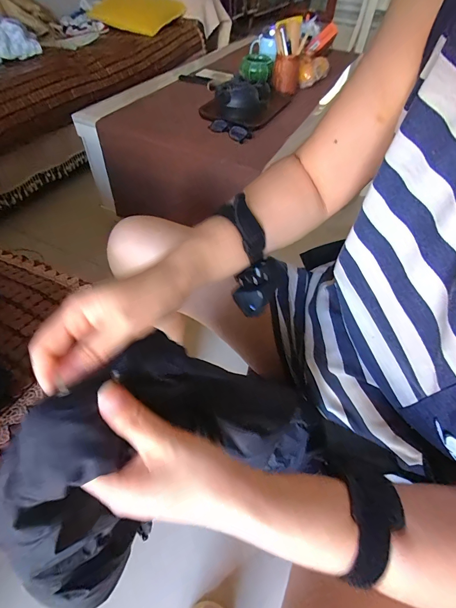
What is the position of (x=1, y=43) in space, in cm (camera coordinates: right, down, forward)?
(-79.5, -91.4, 111.9)

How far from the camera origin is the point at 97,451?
18.8 centimetres

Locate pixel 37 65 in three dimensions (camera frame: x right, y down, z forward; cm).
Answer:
(-67.6, -84.9, 113.4)

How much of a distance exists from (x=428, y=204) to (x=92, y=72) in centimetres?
148.6

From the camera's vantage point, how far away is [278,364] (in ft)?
1.57

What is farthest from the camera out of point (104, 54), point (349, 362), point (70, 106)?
point (104, 54)

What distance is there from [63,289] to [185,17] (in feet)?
6.18

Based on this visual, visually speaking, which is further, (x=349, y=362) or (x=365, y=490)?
(x=349, y=362)

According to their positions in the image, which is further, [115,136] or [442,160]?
[115,136]

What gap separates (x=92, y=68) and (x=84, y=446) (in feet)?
5.07

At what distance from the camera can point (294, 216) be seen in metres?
0.34

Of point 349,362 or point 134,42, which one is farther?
point 134,42

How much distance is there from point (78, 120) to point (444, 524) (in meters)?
1.12

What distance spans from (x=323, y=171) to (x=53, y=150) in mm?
1252

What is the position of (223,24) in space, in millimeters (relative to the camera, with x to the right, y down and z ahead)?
(-25, -1614, 1843)

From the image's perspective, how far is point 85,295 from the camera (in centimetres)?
22.8

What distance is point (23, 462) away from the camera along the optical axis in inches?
7.18

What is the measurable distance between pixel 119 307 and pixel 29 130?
3.957 feet

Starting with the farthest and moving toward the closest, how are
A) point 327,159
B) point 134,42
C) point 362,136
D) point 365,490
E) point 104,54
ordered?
1. point 134,42
2. point 104,54
3. point 327,159
4. point 362,136
5. point 365,490

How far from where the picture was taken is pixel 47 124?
1.14 m

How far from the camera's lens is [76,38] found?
149.1 cm

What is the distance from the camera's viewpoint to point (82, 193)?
1465mm

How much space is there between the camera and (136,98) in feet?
3.20
